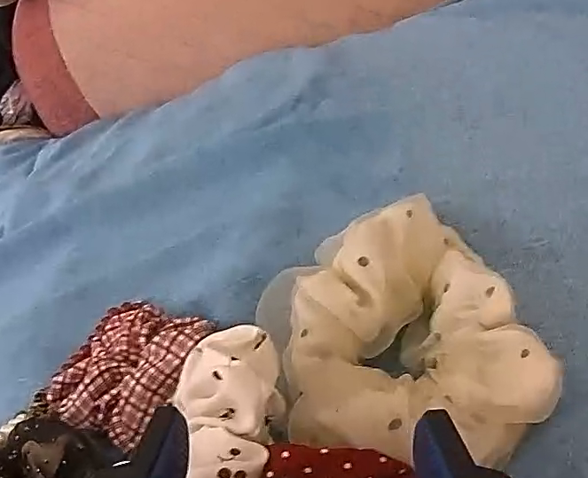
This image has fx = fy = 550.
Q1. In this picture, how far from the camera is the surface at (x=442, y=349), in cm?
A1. 19.4 cm.

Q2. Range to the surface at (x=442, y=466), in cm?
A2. 9.2 cm.

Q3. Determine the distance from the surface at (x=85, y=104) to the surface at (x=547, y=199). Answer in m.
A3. 0.515 m.

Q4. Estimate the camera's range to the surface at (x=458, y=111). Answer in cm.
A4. 32.5 cm.

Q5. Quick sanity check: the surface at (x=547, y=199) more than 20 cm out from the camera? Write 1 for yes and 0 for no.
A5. 1

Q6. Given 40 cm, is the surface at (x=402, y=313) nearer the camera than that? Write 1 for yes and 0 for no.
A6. 1

